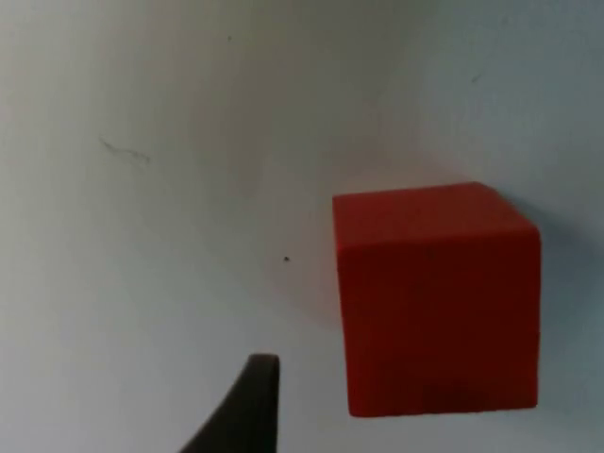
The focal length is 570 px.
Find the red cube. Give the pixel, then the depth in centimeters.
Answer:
[436,297], 14.2 centimeters

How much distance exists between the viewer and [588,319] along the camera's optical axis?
0.197 metres

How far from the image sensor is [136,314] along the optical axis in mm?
207

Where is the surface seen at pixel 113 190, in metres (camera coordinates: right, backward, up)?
(-0.063, -0.194, 0.018)

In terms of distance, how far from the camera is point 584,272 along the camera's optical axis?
192 mm

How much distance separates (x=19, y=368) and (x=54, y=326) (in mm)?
23

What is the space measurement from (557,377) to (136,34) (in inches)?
7.15

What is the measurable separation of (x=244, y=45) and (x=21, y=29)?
7.0 centimetres

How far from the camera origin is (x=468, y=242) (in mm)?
137

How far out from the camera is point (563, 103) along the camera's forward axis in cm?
17.8

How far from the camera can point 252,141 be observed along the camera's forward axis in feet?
0.612

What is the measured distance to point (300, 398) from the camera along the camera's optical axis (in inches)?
8.37

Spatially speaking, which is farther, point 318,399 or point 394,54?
point 318,399

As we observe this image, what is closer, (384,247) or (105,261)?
(384,247)

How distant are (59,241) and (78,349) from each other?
41 mm

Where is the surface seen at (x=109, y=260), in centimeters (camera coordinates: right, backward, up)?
(-6.7, -20.1, -0.6)

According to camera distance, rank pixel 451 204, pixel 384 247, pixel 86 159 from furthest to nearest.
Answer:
pixel 86 159, pixel 451 204, pixel 384 247

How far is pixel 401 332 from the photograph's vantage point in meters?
0.145
